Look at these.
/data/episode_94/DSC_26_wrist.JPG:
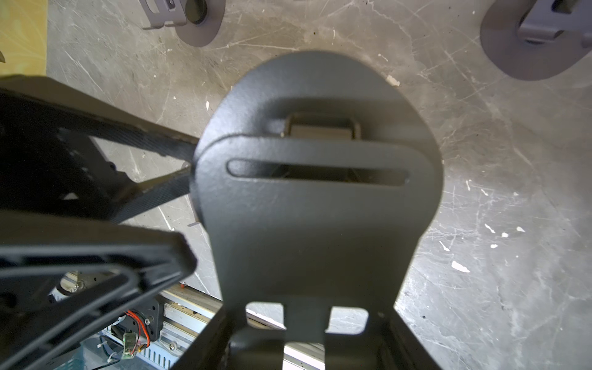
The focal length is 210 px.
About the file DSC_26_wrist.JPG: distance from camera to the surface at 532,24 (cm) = 14.7
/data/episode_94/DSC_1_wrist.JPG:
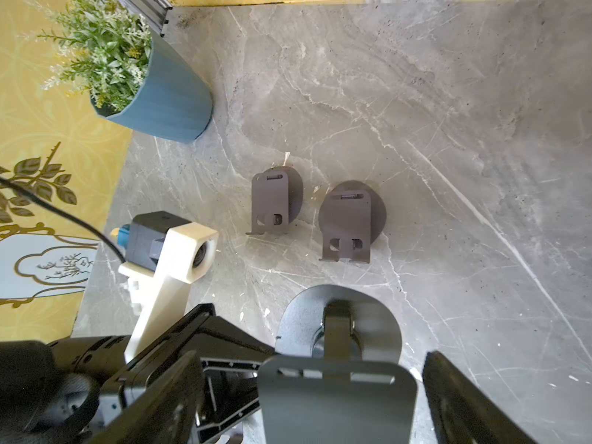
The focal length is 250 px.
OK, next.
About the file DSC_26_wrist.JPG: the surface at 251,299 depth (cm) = 6.8
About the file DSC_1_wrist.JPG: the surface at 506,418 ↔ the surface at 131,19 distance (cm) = 46.1
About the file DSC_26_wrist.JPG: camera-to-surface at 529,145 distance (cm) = 18.9
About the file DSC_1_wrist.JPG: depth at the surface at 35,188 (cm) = 49.8
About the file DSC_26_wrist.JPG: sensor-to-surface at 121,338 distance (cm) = 36.2
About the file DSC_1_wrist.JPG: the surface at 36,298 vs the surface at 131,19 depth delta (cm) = 21.6
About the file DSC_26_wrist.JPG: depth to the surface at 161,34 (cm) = 30.5
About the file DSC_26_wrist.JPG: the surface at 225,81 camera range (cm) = 27.8
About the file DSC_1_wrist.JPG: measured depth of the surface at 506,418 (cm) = 6.1
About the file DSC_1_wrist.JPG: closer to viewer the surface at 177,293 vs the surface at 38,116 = surface at 177,293
